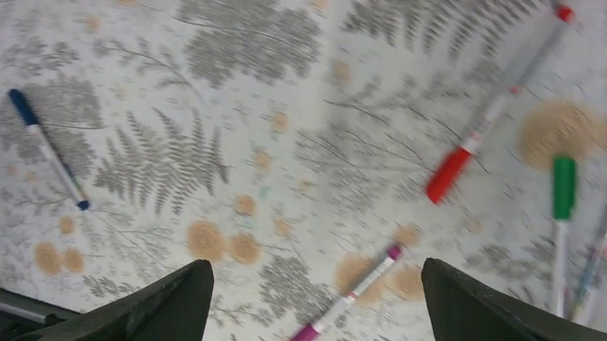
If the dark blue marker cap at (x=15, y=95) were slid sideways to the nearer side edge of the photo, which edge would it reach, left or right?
left
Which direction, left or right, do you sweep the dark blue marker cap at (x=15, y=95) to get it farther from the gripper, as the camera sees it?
left
